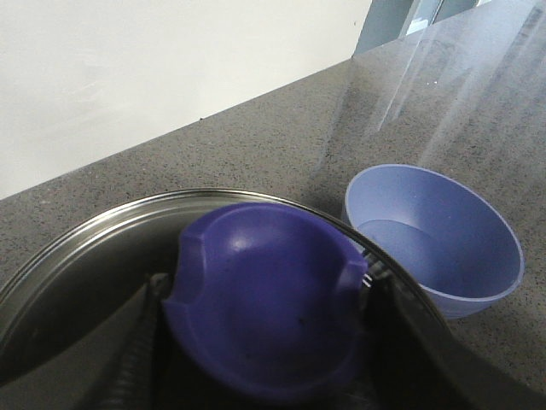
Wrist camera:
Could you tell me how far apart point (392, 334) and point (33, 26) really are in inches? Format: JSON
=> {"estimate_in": 12.3}
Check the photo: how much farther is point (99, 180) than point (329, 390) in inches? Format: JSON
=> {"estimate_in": 11.5}
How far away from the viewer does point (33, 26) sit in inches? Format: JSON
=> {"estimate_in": 11.6}
